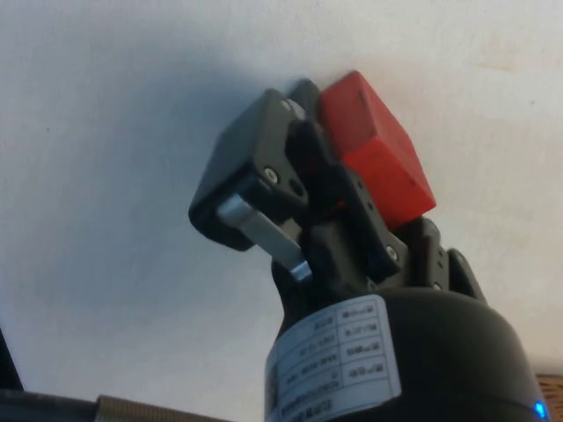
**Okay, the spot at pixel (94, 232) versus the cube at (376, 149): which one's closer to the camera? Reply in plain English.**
Looks like the cube at (376, 149).

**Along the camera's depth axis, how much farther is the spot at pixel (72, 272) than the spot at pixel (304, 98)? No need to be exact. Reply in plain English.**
9 centimetres.

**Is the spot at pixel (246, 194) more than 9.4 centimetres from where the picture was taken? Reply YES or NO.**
YES.

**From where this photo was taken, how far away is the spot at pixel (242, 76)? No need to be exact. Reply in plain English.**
It's about 23 centimetres away.

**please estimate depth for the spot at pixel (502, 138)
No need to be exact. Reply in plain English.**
About 26 centimetres from the camera.

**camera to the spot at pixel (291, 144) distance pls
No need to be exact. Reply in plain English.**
Close to 19 centimetres.

